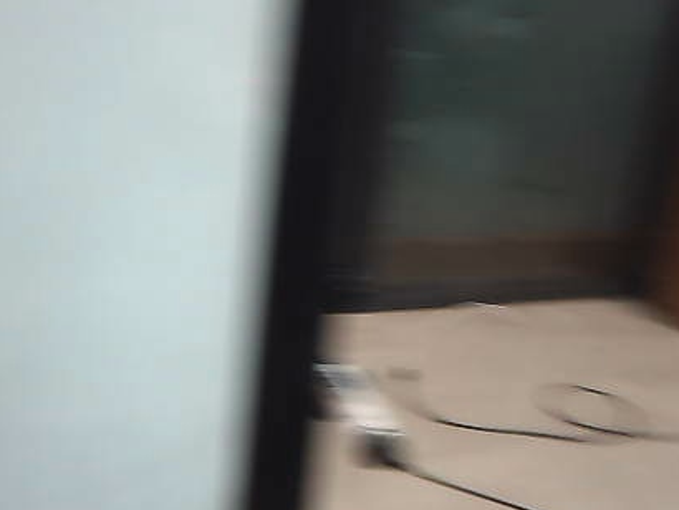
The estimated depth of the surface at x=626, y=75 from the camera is 99.7in.
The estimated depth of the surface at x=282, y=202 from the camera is 11.9in.
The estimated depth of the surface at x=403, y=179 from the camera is 96.6in.
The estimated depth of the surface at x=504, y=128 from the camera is 97.8in.
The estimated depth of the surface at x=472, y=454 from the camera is 70.3in.
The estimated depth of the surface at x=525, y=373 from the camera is 87.7in.
